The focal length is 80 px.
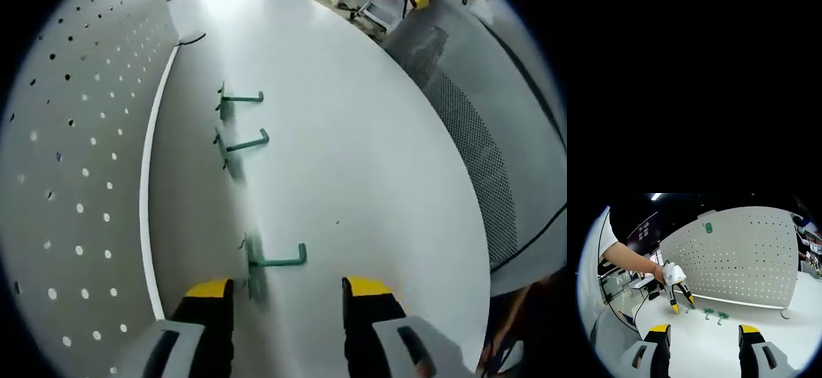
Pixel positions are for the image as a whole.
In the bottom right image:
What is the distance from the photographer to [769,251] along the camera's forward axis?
174 mm

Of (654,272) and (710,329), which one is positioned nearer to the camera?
(710,329)

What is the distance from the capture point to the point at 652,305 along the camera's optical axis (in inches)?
17.24

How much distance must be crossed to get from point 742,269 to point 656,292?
603 mm

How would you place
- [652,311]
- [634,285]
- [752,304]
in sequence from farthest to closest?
[634,285], [652,311], [752,304]

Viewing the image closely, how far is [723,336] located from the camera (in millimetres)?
200

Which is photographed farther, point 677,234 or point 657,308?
point 657,308

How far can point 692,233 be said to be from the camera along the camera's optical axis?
0.964 feet

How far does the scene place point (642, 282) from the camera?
0.692m

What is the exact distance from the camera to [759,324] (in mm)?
196

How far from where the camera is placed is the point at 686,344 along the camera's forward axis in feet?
0.630

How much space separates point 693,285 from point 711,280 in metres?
0.123

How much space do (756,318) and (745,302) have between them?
0.305ft

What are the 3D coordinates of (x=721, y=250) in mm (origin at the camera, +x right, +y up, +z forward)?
(65, 135, 267)

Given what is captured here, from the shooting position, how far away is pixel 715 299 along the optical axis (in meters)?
0.383

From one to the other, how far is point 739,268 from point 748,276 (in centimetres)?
4.5

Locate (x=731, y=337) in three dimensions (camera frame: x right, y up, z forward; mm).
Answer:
(79, -141, 190)

